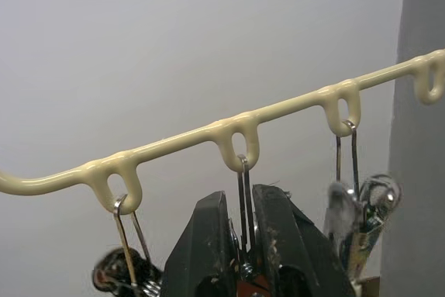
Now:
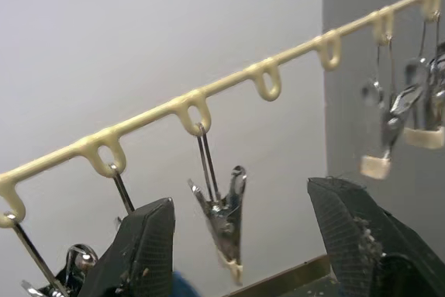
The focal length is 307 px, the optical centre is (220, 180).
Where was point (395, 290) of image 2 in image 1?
on the gripper
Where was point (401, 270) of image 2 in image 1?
on the gripper
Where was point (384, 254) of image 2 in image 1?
on the gripper
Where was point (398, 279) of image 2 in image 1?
on the gripper
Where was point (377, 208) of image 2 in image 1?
on the gripper
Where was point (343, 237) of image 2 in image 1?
on the gripper
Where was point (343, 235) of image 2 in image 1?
on the gripper
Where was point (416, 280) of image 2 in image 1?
on the gripper
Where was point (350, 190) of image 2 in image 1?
on the gripper
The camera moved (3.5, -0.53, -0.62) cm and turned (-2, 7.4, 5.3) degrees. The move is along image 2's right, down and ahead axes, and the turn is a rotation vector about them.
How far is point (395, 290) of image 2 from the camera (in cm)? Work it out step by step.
Match in image 1: it moves with the camera, so can't triangulate
Depth by eye ≈ 6.5 cm
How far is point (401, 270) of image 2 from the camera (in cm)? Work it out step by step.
Match in image 1: it moves with the camera, so can't triangulate
Depth by eye ≈ 6.3 cm
